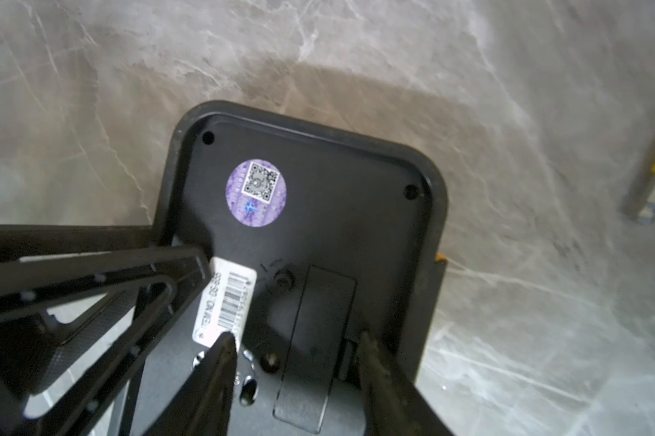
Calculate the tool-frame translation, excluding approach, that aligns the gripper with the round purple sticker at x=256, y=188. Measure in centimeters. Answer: Go 1.6 centimeters to the left and 4.4 centimeters up.
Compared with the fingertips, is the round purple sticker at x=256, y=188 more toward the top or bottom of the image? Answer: The round purple sticker at x=256, y=188 is nearer the top of the image than the fingertips.
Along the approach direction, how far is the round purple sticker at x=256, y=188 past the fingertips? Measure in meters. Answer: About 0.028 meters along the axis.
